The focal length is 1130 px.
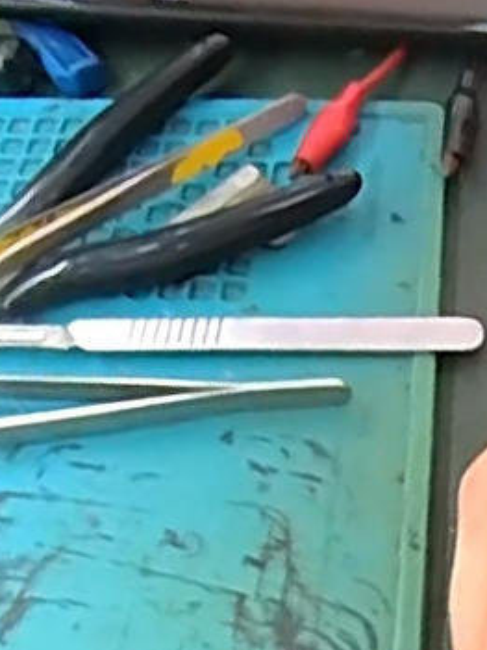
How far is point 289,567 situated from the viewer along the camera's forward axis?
0.789ft

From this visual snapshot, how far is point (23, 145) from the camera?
0.324 m

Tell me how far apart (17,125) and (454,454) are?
0.161 metres

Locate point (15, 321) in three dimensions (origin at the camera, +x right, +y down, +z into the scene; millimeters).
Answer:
(-56, -1, 283)

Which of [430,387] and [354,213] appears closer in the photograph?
[430,387]

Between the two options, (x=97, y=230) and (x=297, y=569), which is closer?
(x=297, y=569)

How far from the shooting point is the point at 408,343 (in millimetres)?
263

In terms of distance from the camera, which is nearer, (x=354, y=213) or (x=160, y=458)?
(x=160, y=458)

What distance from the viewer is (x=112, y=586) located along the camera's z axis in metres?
0.245

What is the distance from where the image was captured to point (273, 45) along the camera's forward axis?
1.100 feet

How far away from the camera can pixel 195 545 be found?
247 millimetres

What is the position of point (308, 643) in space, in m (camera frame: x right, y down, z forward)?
(0.013, 0.063, 0.231)

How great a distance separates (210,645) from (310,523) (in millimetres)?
32

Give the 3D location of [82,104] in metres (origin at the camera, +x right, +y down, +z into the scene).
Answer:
(-0.046, -0.064, 0.327)

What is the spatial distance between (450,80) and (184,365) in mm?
115

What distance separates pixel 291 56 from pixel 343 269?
85 mm

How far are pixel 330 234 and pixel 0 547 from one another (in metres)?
0.109

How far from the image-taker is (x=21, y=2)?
338 mm

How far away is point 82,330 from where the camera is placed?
0.908 feet

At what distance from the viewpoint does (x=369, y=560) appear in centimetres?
23.9

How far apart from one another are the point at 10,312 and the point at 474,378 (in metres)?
0.114
